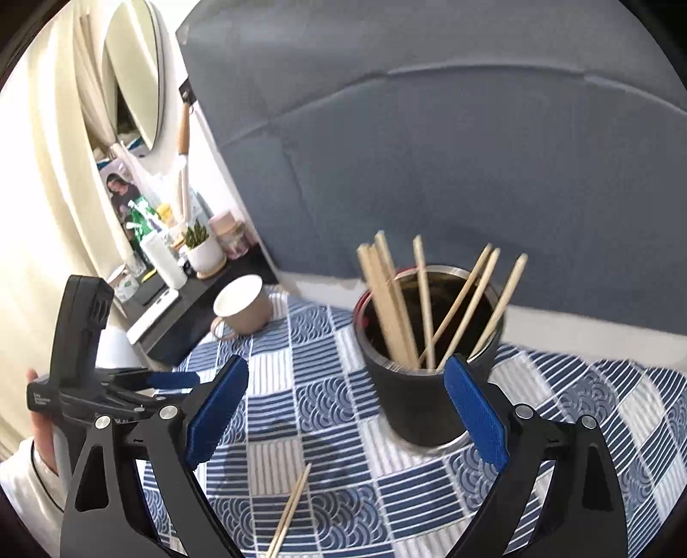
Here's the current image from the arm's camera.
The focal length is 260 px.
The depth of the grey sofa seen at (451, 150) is 0.236 metres.
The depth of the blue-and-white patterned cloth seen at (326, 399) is 0.311 metres.
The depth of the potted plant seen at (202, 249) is 0.495 metres.
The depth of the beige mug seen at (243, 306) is 0.406 metres.
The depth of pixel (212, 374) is 0.393 metres.
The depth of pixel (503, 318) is 0.146 metres.
